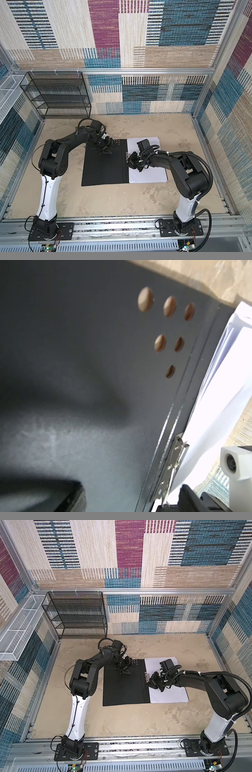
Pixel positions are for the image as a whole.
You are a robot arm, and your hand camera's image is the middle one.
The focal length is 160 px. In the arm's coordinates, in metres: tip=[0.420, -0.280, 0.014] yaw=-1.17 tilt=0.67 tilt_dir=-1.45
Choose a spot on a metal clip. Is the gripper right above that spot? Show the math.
Metal clip: at (173, 461)
Where the gripper would land: (115, 473)
Offset right in the picture: about 0.068 m
Offset up in the picture: about -0.048 m (measured parallel to the ground, though from here the point appears above the landing spot)
Picture right, in the arm's axes = (cos(yaw), sin(yaw)) = (cos(-1.17), sin(-1.17)) = (0.390, -0.921)
Picture up, in the arm's axes = (-sin(yaw), cos(yaw)) = (0.921, 0.390)
Move = offset right * picture right + offset up * picture up = 0.068 * (0.390, -0.921) + (-0.048) * (0.921, 0.390) = (-0.018, -0.081) m
Target = tip + move = (0.420, -0.280) + (-0.018, -0.081) = (0.402, -0.361) m
Length of the move = sqrt((-0.018)^2 + (-0.081)^2) = 0.083 m
Lined up (within 0.02 m)? 0.083 >= 0.02, so no
